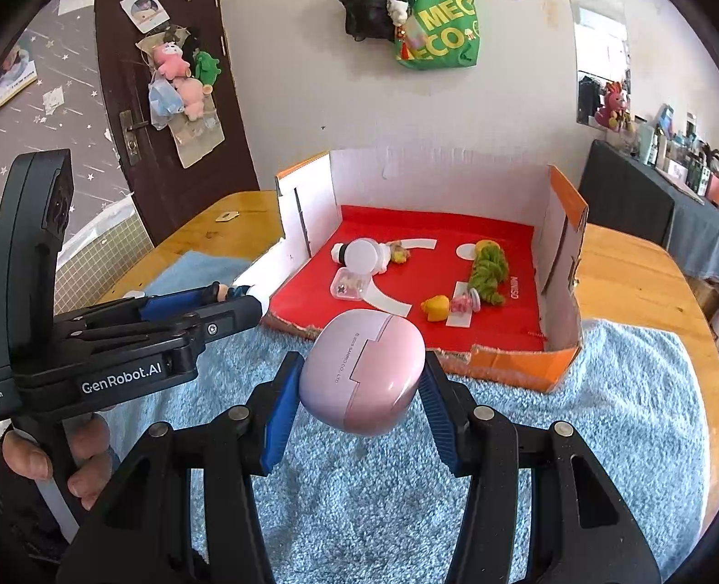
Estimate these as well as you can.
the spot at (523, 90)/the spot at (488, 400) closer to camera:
spot at (488, 400)
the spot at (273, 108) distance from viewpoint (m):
1.268
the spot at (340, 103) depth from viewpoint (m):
1.148
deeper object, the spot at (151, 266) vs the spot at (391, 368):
spot at (151, 266)
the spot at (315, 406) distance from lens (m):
0.097
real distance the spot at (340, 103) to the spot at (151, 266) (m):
1.171
